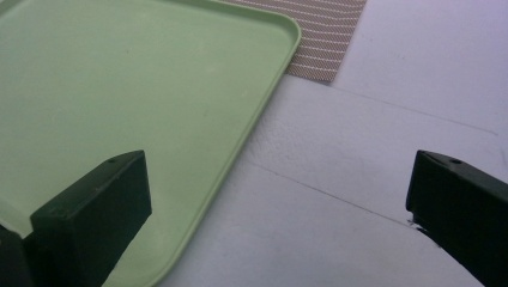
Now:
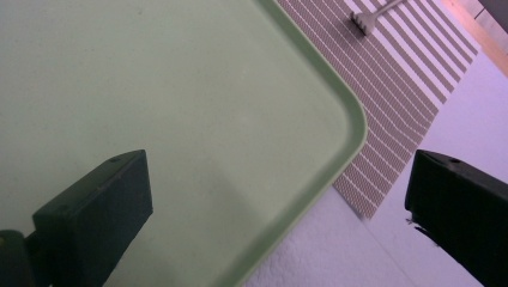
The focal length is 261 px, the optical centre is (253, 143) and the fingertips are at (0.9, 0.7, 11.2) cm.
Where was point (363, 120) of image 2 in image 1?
[296, 26]
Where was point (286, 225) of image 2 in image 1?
[263, 113]
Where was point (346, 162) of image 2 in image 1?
[288, 57]
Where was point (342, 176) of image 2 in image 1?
[295, 66]
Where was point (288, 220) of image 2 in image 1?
[263, 110]
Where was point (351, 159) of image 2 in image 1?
[292, 54]
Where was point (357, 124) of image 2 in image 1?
[294, 31]
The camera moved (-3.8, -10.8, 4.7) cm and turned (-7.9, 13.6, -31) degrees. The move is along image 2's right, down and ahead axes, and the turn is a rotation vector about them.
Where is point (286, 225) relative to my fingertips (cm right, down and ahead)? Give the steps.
Match in image 1: (263, 113)
Lens distortion: small
With the camera's turn undone = (263, 113) rotated by (7.9, -13.6, 31) degrees = (227, 70)
Shift in y = 70 - 225 = -155 px
Pixels from centre = 70 - 143 = -73 px
Depth = (focal length * move down - pixels from centre * move ahead) / shift = (261 * (-10.8) - (-73) * 4.7) / (-155) = (-2818.8 - (-343.1)) / (-155) = -2475.7 / (-155) = 16.0 cm
Right of the camera = (x - centre x) * depth / focal length = (286 - 253) * 16.0 / 261 = 2.0 cm
Down from the camera = (y - centre y) * depth / focal length = (225 - 143) * 16.0 / 261 = 5.0 cm
Offset = (right, down, depth) - fingertips = (2.0, 5.0, 16.0) - (0.9, 0.7, 11.2) = (1.1, 4.3, 4.8) cm
Between the fingers? no
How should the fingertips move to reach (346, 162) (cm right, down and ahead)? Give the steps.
Match in image 1: (288, 57)
Lens distortion: small
With the camera's turn undone = (288, 57) rotated by (7.9, -13.6, 31) degrees = (279, 35)
Shift in y = 35 - 162 = -127 px
Pixels from centre = 35 - 143 = -108 px
Depth = (focal length * move down - pixels from centre * move ahead) / shift = (261 * (-10.8) - (-108) * 4.7) / (-127) = (-2818.8 - (-507.6)) / (-127) = -2311.2 / (-127) = 18.2 cm
Right of the camera = (x - centre x) * depth / focal length = (346 - 253) * 18.2 / 261 = 6.5 cm
Down from the camera = (y - centre y) * depth / focal length = (162 - 143) * 18.2 / 261 = 1.3 cm
Offset = (right, down, depth) - fingertips = (6.5, 1.3, 18.2) - (0.9, 0.7, 11.2) = (5.6, 0.6, 7.0) cm
Between the fingers? no
